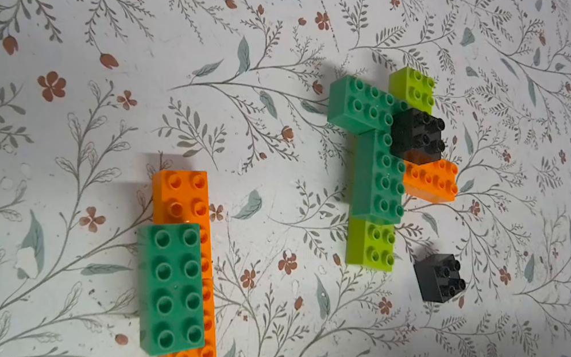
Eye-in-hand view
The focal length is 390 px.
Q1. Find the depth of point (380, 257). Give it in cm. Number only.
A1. 32.0

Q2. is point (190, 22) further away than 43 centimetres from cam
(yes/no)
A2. No

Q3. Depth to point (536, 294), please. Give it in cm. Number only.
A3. 49.7

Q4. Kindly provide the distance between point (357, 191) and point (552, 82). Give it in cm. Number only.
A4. 44.5

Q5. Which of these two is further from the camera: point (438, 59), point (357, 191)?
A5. point (438, 59)

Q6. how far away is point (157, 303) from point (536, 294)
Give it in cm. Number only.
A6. 46.7

